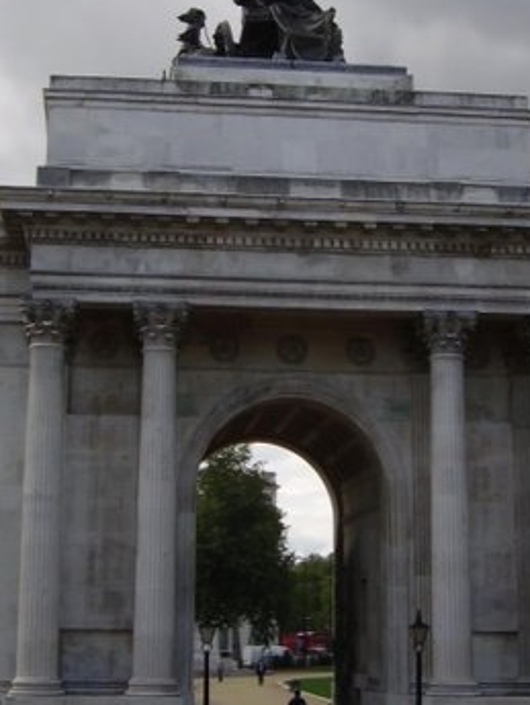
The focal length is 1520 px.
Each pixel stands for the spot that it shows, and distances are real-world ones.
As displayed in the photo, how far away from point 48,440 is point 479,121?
14479mm

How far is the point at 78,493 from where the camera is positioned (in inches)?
1482

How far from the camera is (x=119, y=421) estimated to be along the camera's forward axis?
3818 cm

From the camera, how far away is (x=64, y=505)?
37.4 m

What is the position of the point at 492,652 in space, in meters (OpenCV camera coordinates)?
(5.63, 7.45, 37.98)

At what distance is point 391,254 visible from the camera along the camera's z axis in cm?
3722

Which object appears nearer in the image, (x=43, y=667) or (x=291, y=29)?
(x=43, y=667)

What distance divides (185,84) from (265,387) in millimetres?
8360

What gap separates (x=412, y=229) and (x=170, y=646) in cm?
1145

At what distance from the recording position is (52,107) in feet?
131

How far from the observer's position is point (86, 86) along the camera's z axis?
40093mm

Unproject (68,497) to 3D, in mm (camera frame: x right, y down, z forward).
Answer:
(-4796, 3541, 37529)

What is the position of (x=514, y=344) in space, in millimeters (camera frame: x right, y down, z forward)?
(6451, -212, 39294)

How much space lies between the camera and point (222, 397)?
3864 cm

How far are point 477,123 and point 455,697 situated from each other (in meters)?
15.2

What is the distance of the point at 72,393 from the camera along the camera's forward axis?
1502 inches

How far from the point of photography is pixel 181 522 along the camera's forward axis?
124ft

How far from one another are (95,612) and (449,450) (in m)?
9.38

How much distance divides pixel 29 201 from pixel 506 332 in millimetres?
12568
